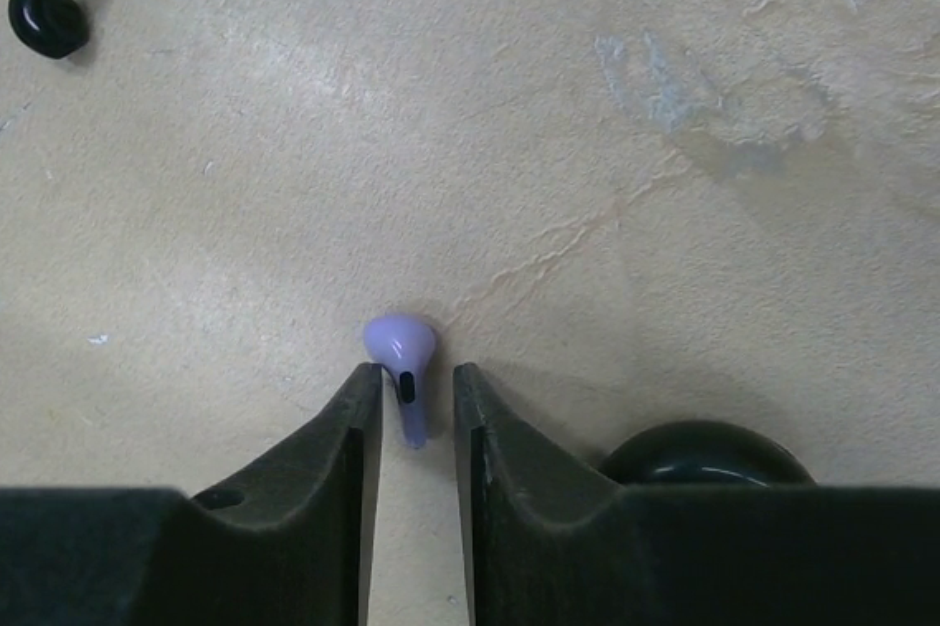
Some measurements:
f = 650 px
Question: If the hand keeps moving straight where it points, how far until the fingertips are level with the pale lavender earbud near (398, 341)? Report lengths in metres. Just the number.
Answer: 0.006

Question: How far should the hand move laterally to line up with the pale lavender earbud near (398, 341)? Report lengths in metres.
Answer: 0.004 to the left

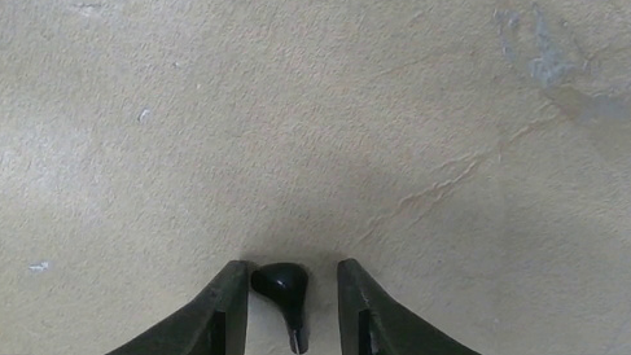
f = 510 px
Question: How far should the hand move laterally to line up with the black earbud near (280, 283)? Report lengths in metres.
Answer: 0.003 to the left

